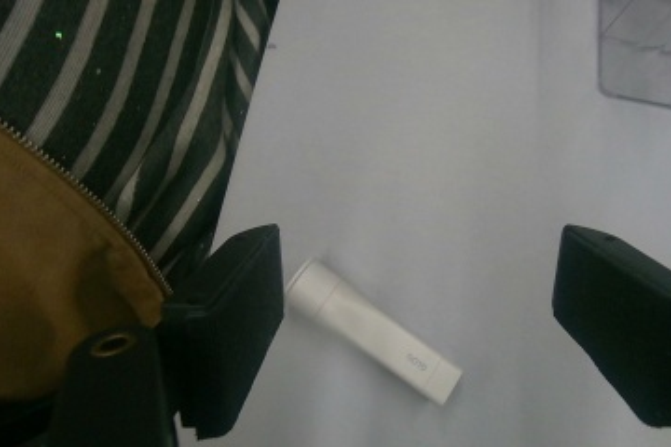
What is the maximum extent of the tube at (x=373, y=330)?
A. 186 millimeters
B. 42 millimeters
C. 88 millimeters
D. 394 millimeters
C

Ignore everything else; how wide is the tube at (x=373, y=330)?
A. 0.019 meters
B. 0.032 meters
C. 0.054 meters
A

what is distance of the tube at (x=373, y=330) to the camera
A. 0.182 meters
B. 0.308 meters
A

